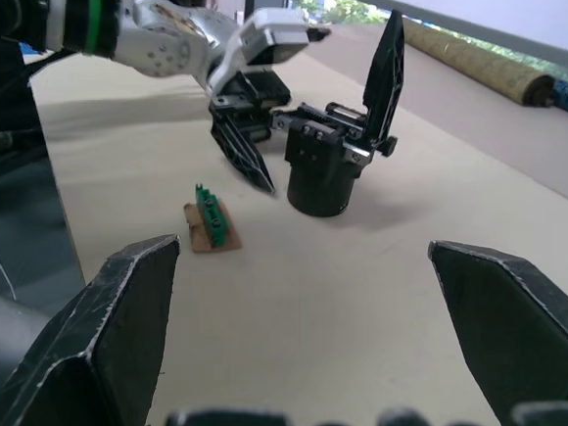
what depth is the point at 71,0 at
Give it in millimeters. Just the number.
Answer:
276
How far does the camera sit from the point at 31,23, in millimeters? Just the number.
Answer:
272
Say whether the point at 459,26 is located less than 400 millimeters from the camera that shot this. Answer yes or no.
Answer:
no
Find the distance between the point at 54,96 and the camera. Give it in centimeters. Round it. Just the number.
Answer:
38
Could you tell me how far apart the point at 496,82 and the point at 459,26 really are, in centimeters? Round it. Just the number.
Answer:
35
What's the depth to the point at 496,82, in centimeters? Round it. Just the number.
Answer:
52
